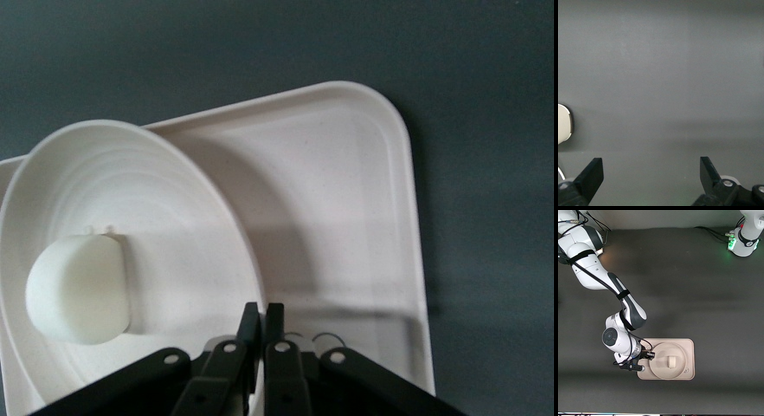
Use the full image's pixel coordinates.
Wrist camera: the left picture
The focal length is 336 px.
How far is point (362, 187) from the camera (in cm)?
15.8
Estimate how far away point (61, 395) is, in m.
0.213
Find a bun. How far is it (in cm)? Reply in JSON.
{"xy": [78, 291], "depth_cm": 17.6}
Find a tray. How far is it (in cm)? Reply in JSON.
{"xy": [346, 191], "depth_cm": 16.1}
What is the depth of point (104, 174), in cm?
20.4
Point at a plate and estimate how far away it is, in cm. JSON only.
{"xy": [172, 217], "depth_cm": 19.7}
